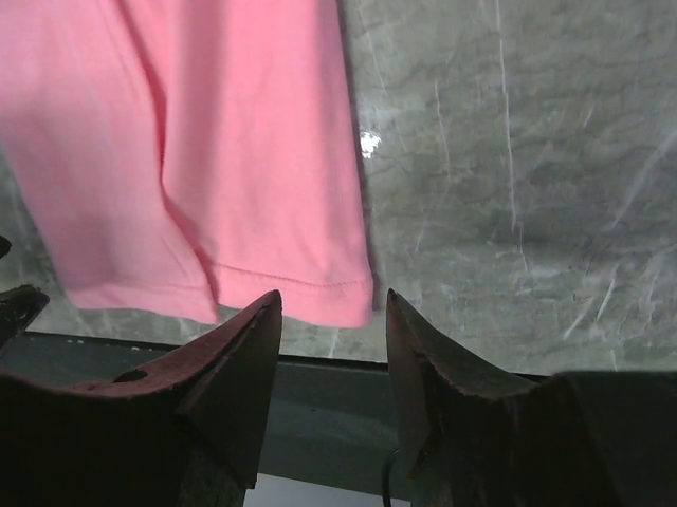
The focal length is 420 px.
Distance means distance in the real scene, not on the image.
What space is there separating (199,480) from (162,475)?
12mm

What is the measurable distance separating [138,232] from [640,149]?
0.225 m

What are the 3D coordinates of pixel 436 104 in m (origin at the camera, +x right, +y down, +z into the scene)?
(0.033, -0.054, 0.151)

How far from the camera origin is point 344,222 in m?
0.186

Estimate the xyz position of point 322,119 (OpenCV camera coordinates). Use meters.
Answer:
(-0.010, -0.052, 0.165)

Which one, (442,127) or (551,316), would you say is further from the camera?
(551,316)

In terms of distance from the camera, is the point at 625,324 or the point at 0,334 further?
the point at 0,334

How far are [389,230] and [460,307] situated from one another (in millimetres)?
50

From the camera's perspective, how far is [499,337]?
19.4cm

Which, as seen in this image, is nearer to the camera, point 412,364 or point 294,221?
point 412,364

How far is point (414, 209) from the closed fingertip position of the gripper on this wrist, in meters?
0.055

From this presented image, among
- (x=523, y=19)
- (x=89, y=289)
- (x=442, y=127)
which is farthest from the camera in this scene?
(x=89, y=289)

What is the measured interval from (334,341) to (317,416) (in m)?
0.065

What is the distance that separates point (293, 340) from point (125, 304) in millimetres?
106

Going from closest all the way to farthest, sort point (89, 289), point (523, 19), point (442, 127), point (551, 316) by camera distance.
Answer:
point (523, 19), point (442, 127), point (551, 316), point (89, 289)

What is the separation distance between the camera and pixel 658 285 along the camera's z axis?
6.28 inches

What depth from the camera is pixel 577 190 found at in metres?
0.151

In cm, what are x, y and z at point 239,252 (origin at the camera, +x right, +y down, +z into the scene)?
(-5.4, 0.1, 20.8)

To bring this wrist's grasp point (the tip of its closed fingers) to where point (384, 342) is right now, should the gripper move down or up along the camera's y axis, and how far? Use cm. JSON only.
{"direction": "down", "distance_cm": 2.9}

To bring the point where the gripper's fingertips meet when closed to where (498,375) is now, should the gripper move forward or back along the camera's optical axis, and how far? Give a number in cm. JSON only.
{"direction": "back", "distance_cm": 7.3}

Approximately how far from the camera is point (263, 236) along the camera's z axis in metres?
0.200

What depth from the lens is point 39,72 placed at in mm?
195

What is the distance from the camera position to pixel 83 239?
23.7 centimetres

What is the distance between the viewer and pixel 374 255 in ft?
0.626

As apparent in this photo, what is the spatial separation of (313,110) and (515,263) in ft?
0.340

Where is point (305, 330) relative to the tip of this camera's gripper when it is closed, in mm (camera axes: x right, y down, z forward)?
(-18, 25, 79)

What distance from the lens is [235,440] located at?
0.091m
